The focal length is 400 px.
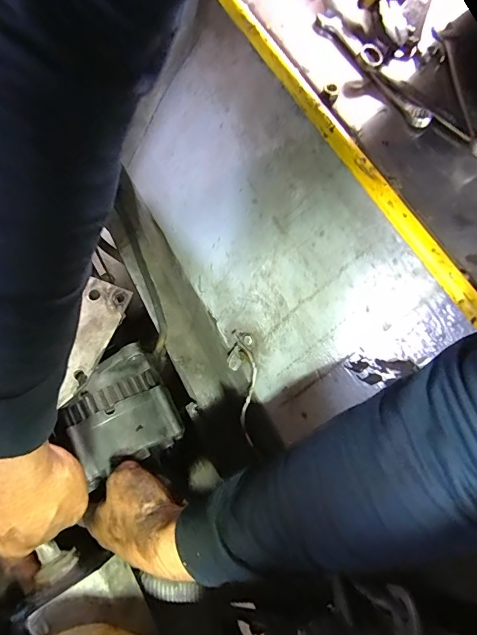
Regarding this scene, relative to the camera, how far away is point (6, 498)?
0.253m

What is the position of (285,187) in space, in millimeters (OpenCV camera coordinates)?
(44, -123, 382)

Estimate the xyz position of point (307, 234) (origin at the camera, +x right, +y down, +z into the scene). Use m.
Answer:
(0.064, -0.077, 0.374)

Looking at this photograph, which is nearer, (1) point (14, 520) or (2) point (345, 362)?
(1) point (14, 520)

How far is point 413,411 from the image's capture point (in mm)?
243

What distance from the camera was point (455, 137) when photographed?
346mm

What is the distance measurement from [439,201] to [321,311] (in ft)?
0.429

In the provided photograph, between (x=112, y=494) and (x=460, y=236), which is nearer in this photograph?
(x=460, y=236)

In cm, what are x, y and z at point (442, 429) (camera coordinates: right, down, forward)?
(11.6, 6.3, 22.9)

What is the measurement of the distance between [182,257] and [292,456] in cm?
27.1

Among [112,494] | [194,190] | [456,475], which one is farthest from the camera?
[194,190]

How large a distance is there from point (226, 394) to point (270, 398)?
14.3 cm

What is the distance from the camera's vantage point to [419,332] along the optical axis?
0.323 m

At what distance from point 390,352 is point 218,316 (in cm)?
18.7

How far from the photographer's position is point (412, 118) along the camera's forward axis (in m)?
0.341

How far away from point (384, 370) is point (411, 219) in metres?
0.125

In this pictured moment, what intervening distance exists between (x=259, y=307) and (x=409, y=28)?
292mm

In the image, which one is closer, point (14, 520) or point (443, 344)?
point (14, 520)

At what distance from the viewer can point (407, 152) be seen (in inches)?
13.15

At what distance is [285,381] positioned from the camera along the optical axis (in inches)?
15.85

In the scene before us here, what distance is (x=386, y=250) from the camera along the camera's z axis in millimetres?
335

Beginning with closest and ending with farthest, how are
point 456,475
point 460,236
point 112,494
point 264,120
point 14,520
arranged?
point 456,475
point 14,520
point 460,236
point 112,494
point 264,120

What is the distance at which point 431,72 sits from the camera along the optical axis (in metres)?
0.381
